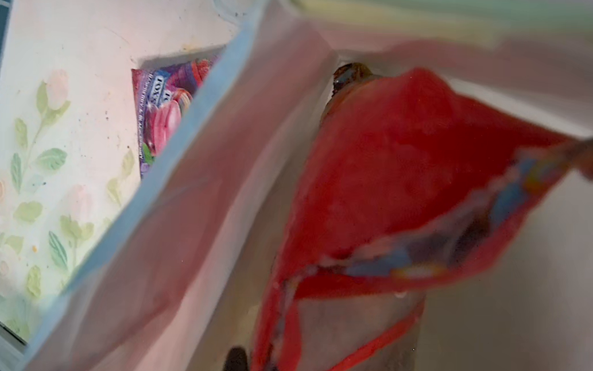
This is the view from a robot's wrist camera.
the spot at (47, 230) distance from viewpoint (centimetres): 43.9
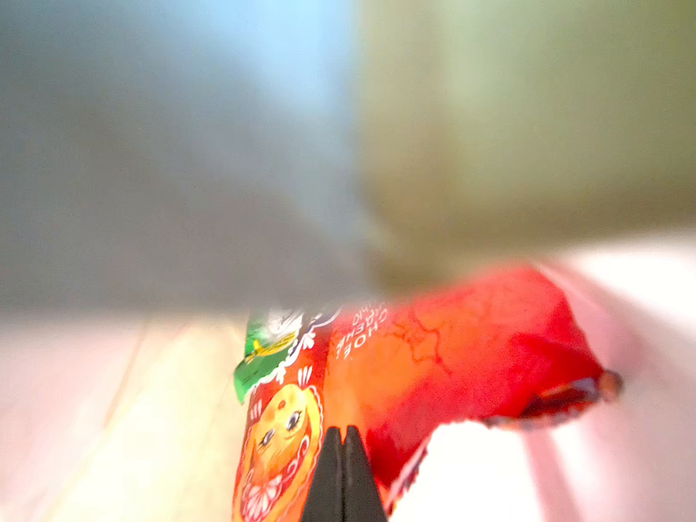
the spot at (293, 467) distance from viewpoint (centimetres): 12.7
